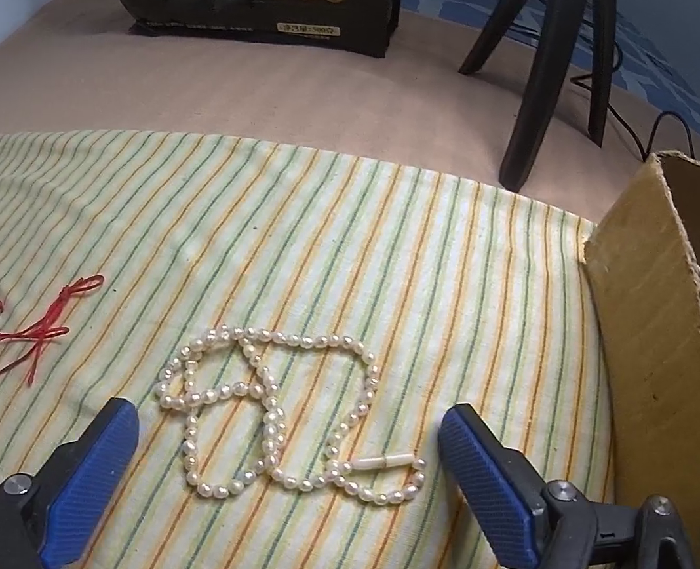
What's the camera's distance to pixel <58, 191>? Answer in inches.

6.1 inches

depth from camera for pixel <611, 349>
Answer in inches.

5.1 inches

From the camera, how far is pixel <210, 164>? Answer in inches.

6.8 inches

Pixel <403, 507> — depth? Answer in inches.

4.0 inches

depth from camera for pixel <348, 191>
Answer in inches.

6.7 inches

Can you tell how far pixel <547, 78> is from the camera? Answer in inches.

6.7 inches

Range to pixel <141, 268>? Answer in inches.

5.4 inches

